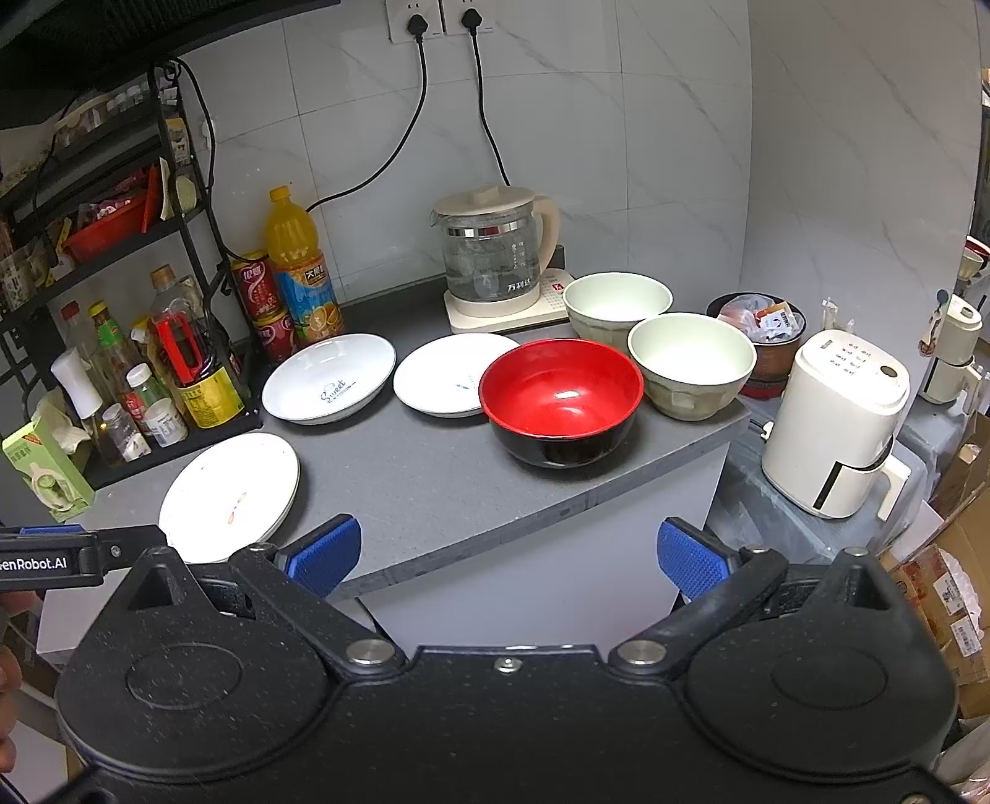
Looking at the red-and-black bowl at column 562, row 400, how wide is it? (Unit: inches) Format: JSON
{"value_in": 6.1}

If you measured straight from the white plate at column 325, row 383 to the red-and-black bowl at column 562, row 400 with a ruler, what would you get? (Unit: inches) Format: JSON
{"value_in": 13.6}

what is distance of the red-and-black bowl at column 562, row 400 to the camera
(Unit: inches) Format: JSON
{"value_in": 20.0}

